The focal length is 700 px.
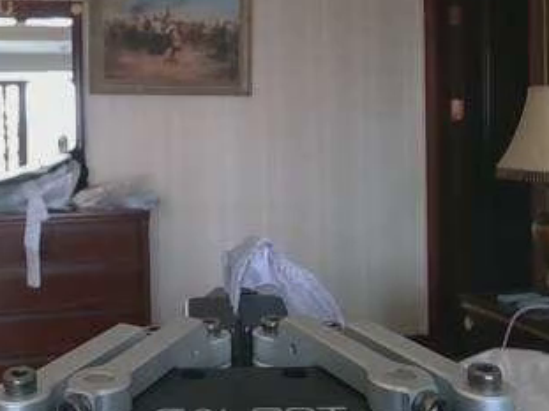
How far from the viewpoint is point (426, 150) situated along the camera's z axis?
3.849 meters

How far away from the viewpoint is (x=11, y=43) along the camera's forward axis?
3064 mm

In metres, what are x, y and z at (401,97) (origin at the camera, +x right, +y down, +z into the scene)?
(0.674, -0.582, 3.795)

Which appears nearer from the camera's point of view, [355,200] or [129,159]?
[129,159]

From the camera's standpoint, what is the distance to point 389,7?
3727 mm

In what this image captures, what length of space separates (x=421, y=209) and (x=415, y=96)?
2.006ft

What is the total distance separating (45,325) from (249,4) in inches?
72.55

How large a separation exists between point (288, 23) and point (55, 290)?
69.93 inches

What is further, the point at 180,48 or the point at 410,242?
the point at 410,242

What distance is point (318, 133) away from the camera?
12.002 ft

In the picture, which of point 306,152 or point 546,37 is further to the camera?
point 306,152

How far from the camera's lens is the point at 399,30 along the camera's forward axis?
375.7 centimetres

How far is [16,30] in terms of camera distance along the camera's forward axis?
3067mm

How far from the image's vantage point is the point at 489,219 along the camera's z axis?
3.787 metres

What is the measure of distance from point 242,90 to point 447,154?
1.137 m

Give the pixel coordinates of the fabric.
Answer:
(274, 272)

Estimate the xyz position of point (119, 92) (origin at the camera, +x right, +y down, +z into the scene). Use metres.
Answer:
(-0.753, -0.548, 3.289)

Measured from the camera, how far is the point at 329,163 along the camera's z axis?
369.2cm
